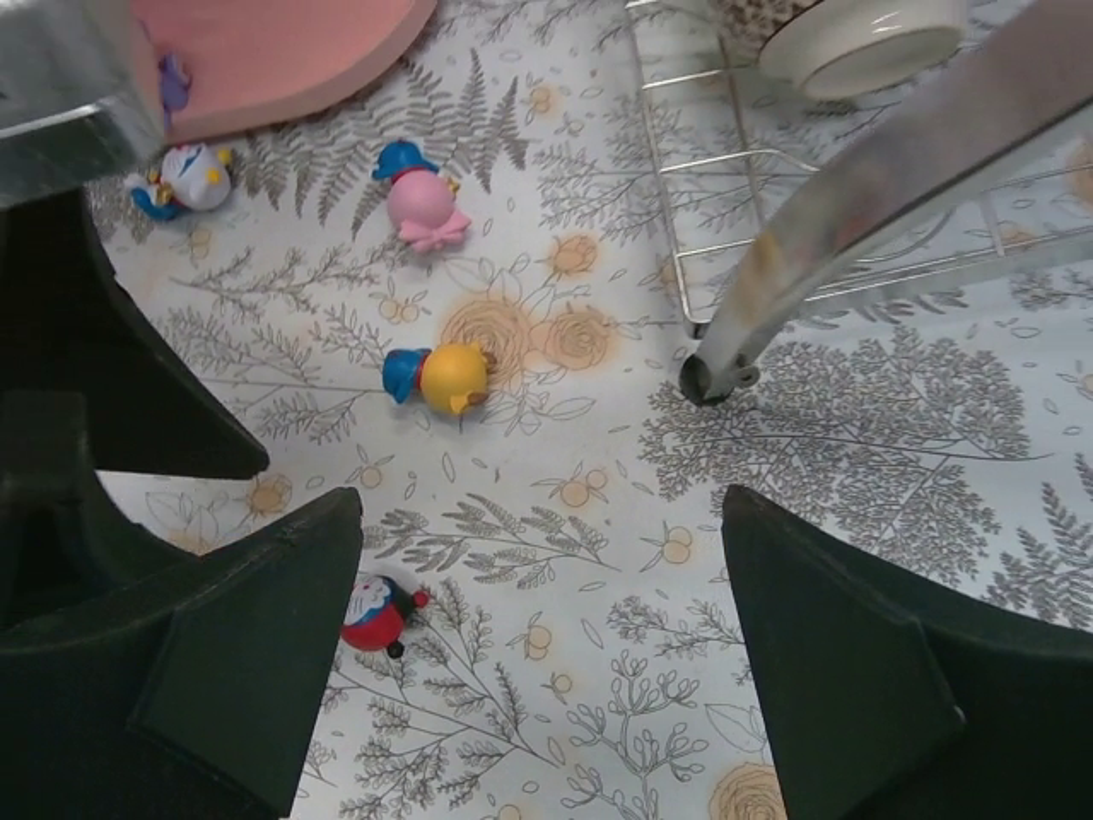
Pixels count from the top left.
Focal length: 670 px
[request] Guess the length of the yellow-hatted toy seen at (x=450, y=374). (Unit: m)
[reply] ~0.043 m
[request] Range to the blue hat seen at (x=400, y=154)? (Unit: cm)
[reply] ~29.6 cm
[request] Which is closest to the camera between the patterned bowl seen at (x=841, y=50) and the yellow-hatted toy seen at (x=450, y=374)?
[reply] The patterned bowl
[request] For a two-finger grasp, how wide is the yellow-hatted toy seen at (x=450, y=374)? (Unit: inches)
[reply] ~1.0 in
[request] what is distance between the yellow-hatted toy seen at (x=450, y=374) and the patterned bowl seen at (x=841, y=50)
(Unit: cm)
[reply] ~17.7 cm
